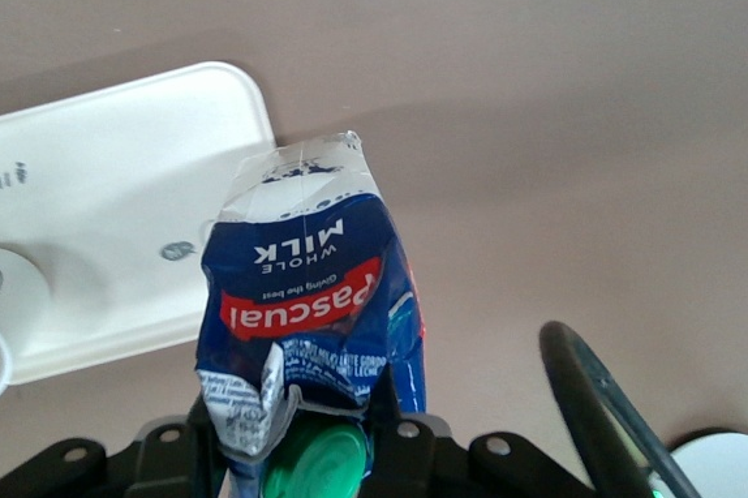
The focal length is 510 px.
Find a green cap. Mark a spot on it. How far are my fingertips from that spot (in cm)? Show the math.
Where the fingertips would meet: at (300, 387), depth ≈ 16.4 cm
Green cap: at (318, 463), depth ≈ 12.3 cm
Ahead = object depth - fingertip depth = 12.3 - 16.4 = -4.1 cm
Right of the fingertips ≈ 0.7 cm
Down from the fingertips ≈ 0.4 cm
Straight-line distance = √(ahead² + right² + down²) = √((-4.1)² + 0.7² + 0.4²) = 4.2 cm
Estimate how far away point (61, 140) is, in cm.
37.6
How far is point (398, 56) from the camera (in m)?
0.382
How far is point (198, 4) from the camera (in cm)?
35.5
